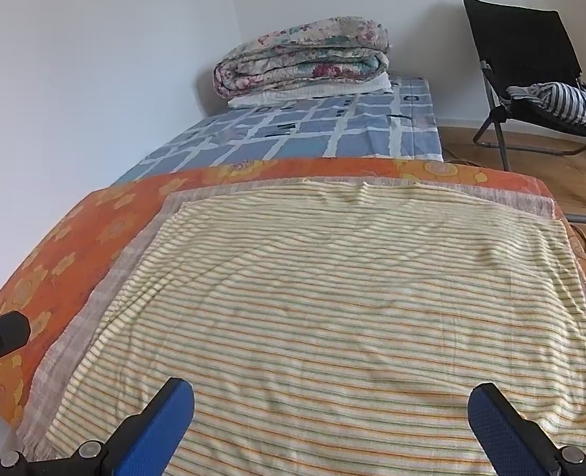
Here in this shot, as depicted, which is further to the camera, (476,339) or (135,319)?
(135,319)

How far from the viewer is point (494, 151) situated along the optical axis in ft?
4.319

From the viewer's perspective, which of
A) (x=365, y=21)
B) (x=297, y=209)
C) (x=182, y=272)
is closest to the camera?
(x=182, y=272)

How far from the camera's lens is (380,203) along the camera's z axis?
45.4 cm

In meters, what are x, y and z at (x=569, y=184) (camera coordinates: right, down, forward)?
(1.122, -0.272, 1.016)

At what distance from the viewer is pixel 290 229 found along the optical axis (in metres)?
0.439

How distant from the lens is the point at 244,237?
44.7 centimetres

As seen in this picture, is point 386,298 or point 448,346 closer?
point 448,346

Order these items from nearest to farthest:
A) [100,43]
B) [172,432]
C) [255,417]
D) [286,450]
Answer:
[172,432]
[286,450]
[255,417]
[100,43]

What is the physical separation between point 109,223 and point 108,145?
0.507 m

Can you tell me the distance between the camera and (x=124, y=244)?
55.1cm

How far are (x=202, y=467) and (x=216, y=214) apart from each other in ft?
1.211

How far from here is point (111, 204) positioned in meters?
0.752

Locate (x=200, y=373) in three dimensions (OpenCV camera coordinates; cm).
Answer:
(-8.9, 12.4, 28.5)

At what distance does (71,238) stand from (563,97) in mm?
1284

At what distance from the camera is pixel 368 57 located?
45.31 inches

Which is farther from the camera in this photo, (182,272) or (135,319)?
(182,272)

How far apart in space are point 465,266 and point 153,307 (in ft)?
1.199

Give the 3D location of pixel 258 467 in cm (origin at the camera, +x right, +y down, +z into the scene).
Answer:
(-3.1, 17.0, 20.6)

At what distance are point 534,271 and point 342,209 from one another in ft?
0.865

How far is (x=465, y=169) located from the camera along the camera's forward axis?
0.554 meters

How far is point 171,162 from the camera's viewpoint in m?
0.960

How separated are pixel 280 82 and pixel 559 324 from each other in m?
1.322
